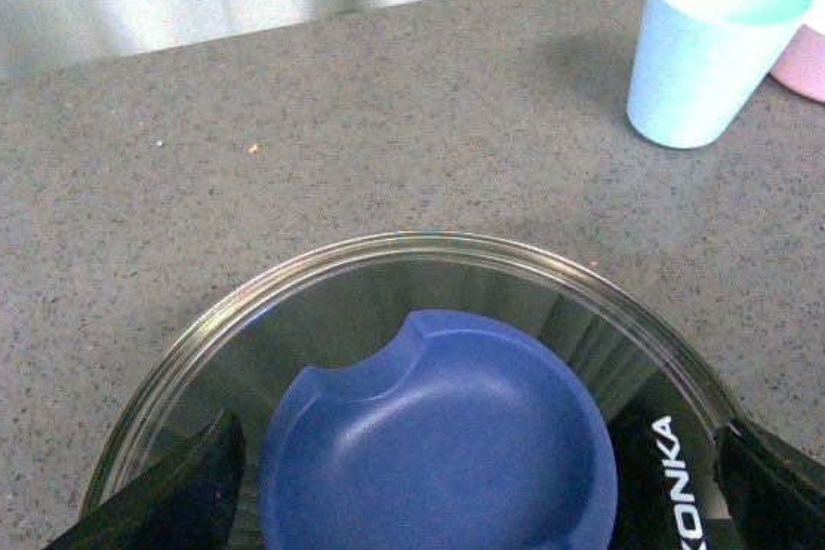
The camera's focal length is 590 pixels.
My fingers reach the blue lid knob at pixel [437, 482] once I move 0.6cm to the left, 0.6cm down and 0.5cm back.
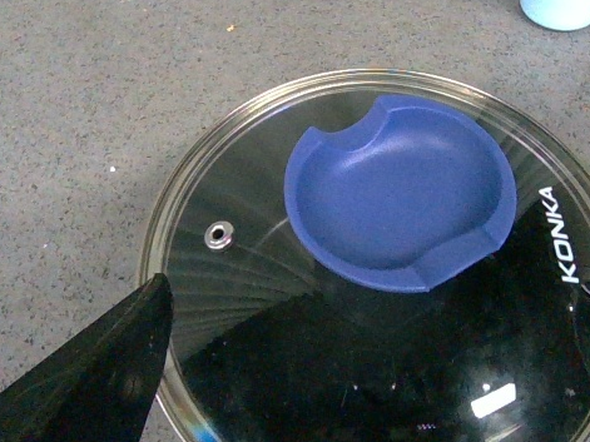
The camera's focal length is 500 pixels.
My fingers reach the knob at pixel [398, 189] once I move 1.2cm to the right, 0.1cm up and 4.1cm forward.
